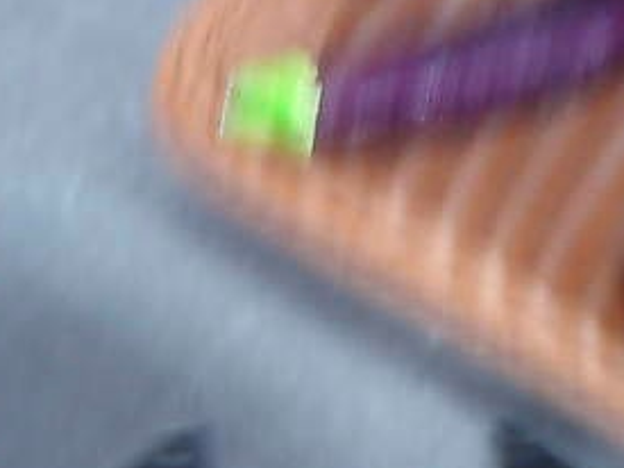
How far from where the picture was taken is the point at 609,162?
0.444 m

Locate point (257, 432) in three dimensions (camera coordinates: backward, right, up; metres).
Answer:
(-0.532, -0.028, -0.103)

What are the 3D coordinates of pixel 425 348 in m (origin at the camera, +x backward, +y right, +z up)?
(-0.525, 0.058, -0.059)

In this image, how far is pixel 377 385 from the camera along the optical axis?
0.527 metres

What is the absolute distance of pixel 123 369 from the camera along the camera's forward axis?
566mm

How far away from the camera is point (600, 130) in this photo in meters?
0.450

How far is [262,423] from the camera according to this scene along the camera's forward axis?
0.534m

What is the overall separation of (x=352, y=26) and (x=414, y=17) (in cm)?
2.8

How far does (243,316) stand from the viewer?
56.8cm

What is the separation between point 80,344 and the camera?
0.580m

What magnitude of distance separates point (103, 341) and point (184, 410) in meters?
0.067

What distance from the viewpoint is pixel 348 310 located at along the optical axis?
21.65 inches

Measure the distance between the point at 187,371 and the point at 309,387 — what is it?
0.070 m

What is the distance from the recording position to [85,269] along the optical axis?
608mm

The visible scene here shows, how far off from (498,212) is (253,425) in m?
0.180

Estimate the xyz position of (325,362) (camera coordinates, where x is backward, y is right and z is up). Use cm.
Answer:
(-54.2, 0.7, -6.8)

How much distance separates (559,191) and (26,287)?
1.060ft
